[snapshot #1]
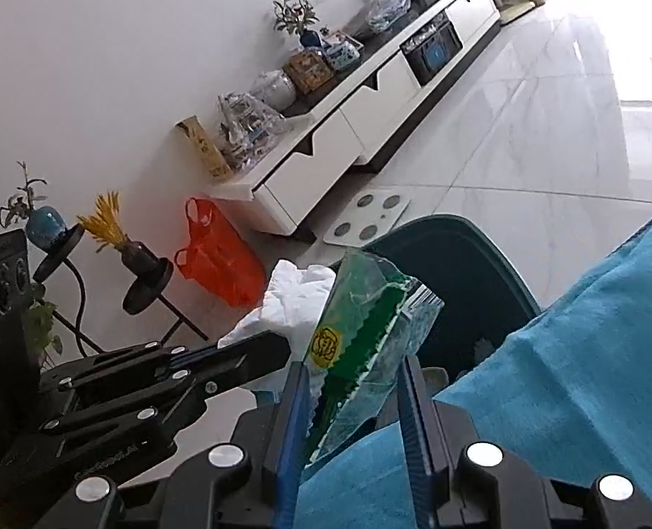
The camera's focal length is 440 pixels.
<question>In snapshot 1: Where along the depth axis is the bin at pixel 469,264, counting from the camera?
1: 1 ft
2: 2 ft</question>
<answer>1</answer>
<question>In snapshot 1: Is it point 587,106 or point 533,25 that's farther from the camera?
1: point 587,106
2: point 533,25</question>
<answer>2</answer>
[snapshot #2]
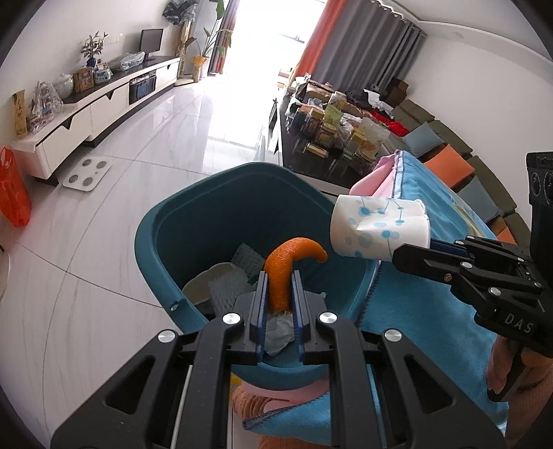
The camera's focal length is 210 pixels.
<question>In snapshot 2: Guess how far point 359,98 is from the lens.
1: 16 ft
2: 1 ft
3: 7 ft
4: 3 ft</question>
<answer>3</answer>
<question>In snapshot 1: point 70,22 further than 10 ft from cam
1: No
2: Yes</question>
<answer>1</answer>
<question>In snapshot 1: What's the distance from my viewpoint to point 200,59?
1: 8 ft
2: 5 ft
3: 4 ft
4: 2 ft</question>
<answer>2</answer>
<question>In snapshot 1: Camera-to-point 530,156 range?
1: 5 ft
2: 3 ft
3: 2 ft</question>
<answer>1</answer>
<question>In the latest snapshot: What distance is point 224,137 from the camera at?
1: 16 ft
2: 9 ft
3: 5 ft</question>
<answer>3</answer>
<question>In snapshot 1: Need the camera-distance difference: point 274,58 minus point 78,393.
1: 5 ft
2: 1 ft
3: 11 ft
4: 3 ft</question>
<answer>1</answer>
